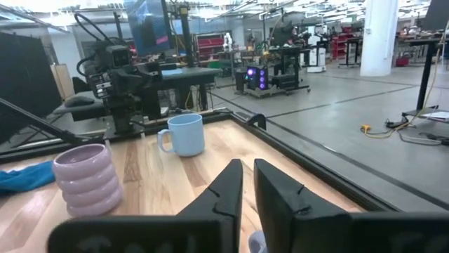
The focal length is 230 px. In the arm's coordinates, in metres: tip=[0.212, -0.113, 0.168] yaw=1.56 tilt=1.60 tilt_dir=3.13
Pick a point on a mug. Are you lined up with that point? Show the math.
Mug: at (186, 131)
Going straight down, the gripper lands: below the picture
Error right in the picture ≈ -0.109 m
Error up in the picture ≈ 0.413 m
Picture right, in the arm's axes = (cos(yaw), sin(yaw)) = (cos(1.56), sin(1.56)) = (0.011, 1.000)
Picture up, in the arm's axes = (-sin(yaw), cos(yaw)) = (-1.000, 0.011)
Move = error right × picture right + error up × picture up = -0.109 × (0.011, 1.000) + 0.413 × (-1.000, 0.011) = (-0.414, -0.104) m
Target = tip + move = (0.212, -0.113) + (-0.414, -0.104) = (-0.202, -0.217) m
Length of the move = √((-0.414)² + (-0.104)²) = 0.427 m
Lined up (within 0.02 m)? 0.427 ≥ 0.02, so no
